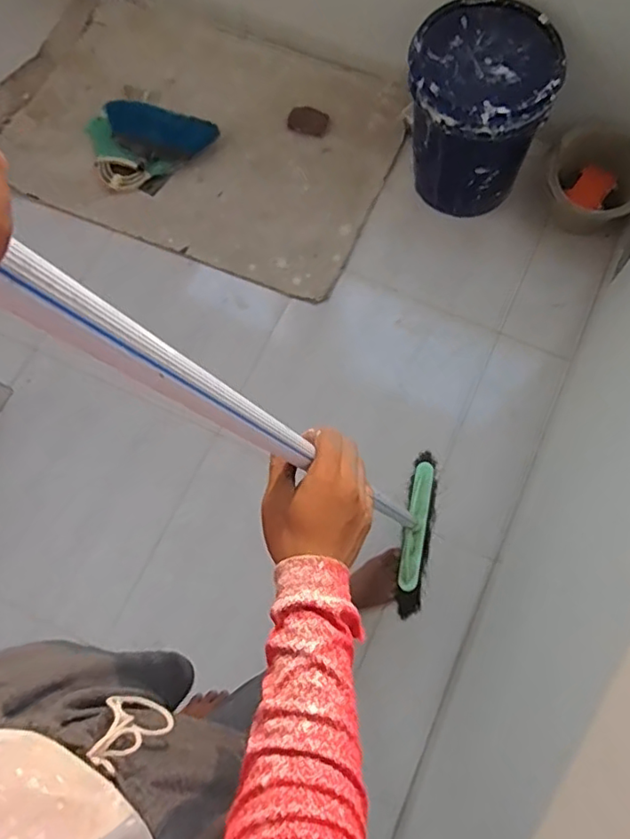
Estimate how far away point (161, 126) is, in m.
1.516
